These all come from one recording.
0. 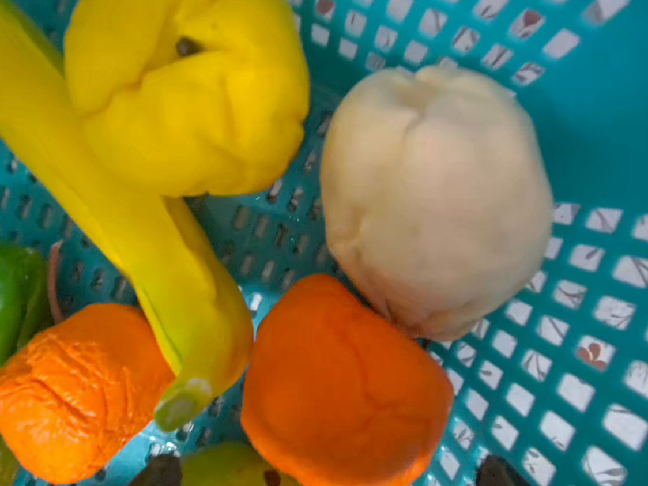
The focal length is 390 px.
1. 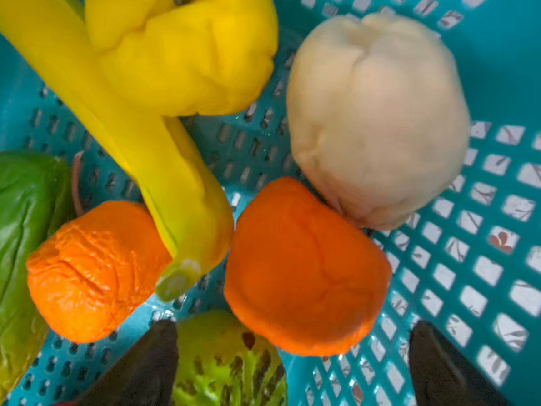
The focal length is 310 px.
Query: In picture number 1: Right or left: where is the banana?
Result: left
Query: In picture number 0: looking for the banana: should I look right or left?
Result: left
